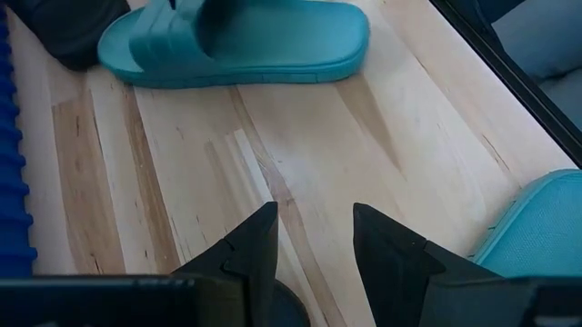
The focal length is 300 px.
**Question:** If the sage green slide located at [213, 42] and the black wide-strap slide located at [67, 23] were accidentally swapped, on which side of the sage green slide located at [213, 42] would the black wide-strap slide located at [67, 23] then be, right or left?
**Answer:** right

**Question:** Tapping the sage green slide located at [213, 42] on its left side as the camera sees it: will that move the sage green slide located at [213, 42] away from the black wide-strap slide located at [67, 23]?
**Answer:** yes

